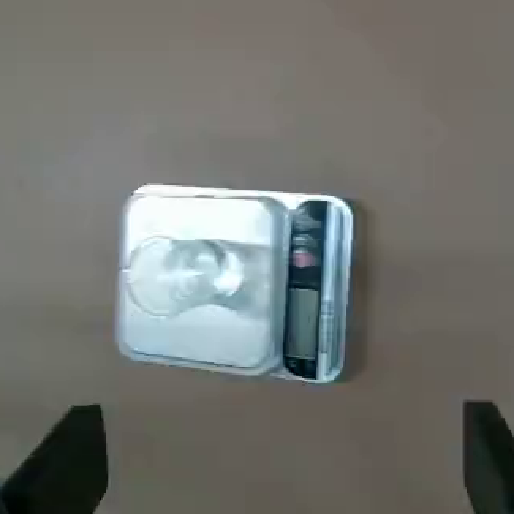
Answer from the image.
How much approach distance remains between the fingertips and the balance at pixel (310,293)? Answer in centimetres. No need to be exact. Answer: Approximately 32 cm.
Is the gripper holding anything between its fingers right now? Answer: No, it isn't.
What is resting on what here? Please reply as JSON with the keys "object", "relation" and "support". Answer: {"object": "clear container", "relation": "on", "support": "digital scale"}
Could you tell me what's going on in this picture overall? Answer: A small white and silver digital scale sits on a plain brownish surface, with a clear, see-through container on its weighing platform. Two dark gripper fingers poke in at the lower left and lower right corners. The picture is a little blurry.
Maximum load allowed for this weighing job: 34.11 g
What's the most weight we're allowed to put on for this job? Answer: 34.11 g
